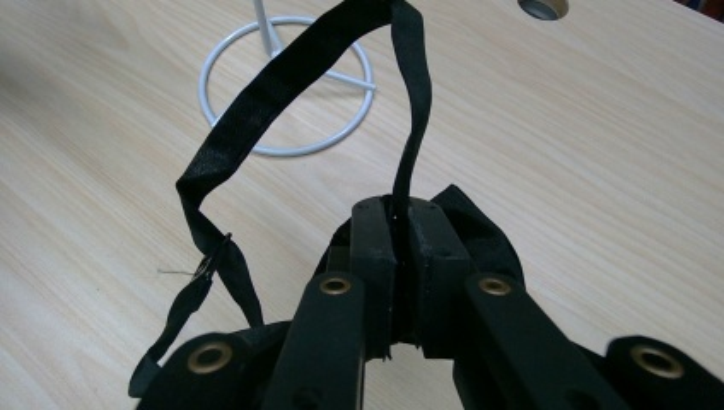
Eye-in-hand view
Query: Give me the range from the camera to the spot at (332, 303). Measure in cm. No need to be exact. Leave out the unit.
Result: 7
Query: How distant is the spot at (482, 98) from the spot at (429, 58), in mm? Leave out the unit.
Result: 56
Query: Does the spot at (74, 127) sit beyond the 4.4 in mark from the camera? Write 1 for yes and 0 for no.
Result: 1
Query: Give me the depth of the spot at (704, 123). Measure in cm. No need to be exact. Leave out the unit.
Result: 30
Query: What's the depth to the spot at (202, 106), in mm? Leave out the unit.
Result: 278
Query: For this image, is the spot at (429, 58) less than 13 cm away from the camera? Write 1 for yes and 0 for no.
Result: 0
